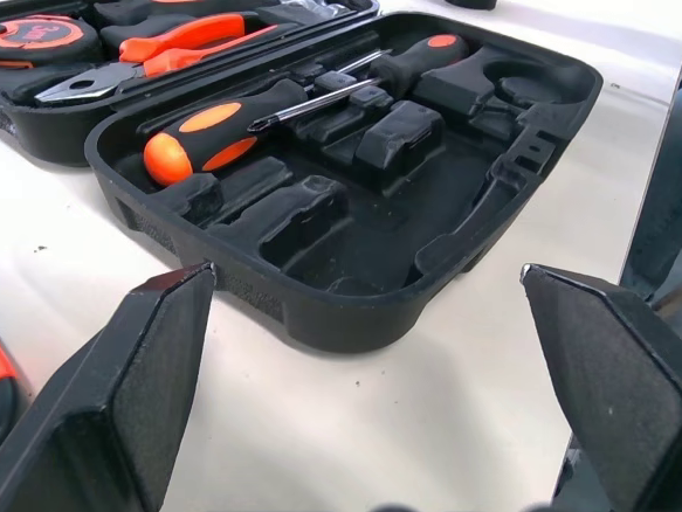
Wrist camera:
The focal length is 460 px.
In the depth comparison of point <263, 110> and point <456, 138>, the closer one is point <263, 110>.
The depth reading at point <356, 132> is 21.4 cm.
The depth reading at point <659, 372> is 6.3 cm.
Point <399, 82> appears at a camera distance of 23.8 cm.
